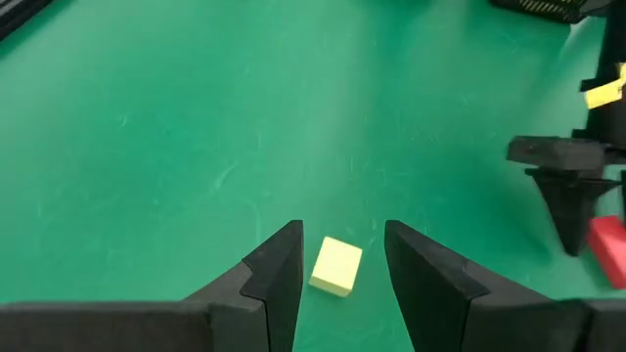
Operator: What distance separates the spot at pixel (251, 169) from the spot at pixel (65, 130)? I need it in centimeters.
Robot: Looks like 17 cm.
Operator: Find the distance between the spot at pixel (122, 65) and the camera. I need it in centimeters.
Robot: Close to 32 cm.
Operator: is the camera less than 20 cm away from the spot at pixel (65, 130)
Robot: Nope
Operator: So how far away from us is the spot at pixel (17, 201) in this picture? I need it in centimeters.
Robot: Its depth is about 24 cm.
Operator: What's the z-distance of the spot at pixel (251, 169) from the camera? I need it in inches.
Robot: Maybe 11 in.
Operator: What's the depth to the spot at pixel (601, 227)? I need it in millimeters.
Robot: Approximately 283 mm.
